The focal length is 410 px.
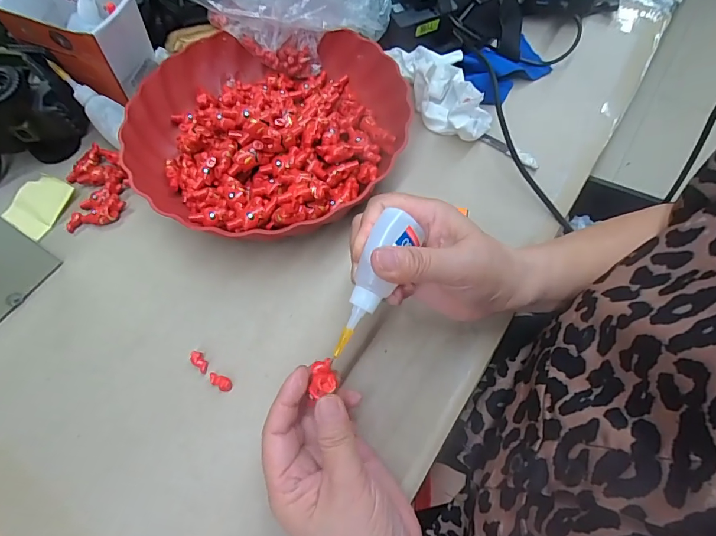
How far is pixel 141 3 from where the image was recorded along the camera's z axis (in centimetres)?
43.2

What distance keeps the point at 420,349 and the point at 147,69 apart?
398 millimetres

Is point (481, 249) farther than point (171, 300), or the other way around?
point (171, 300)

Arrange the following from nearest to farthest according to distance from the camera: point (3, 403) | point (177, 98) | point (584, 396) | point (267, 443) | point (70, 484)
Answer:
point (584, 396) → point (267, 443) → point (70, 484) → point (3, 403) → point (177, 98)

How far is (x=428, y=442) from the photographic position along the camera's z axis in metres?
0.28

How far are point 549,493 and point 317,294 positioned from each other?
198 mm

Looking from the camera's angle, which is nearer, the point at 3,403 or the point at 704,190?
the point at 704,190

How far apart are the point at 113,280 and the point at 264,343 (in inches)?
5.63

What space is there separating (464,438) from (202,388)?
233 millimetres

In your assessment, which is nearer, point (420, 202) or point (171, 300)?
point (420, 202)

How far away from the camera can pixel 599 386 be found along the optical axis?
20.9 cm

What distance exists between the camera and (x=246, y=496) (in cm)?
26.7

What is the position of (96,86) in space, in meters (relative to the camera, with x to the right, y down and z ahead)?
(-0.252, -0.175, 0.398)

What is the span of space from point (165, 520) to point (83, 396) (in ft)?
0.36

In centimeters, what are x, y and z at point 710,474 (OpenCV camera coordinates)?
(12.5, 7.4, 14.7)

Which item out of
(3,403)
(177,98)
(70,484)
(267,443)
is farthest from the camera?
(177,98)

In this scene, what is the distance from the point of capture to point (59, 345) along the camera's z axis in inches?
12.57

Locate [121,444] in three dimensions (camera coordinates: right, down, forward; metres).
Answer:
(-0.161, 0.120, 0.282)

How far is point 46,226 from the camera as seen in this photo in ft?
1.22

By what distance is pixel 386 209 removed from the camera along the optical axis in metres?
0.25

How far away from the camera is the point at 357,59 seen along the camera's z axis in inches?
16.10

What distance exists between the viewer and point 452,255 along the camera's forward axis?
235 millimetres

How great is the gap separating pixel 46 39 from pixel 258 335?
1.049 feet
